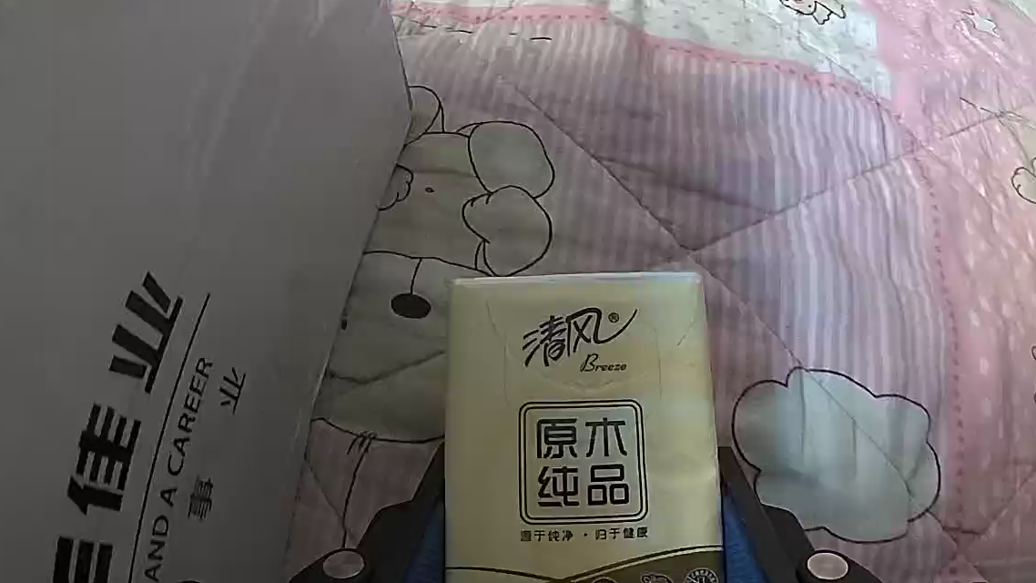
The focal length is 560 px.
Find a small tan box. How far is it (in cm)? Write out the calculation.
Position in the image: (583, 502)
Edges: (446, 466), (715, 457)
Apparent size = sqrt((715 - 446)^2 + (466 - 457)^2) = 269 px
Physical size ≈ 5.0 cm
Depth = focal length * physical size / apparent size = 560 * 5.0 / 269 = 10.4 cm
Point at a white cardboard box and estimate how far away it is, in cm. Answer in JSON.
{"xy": [137, 140], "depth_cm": 5.2}
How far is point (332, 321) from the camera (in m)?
0.13
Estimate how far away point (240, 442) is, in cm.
8.9
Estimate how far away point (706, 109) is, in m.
0.18
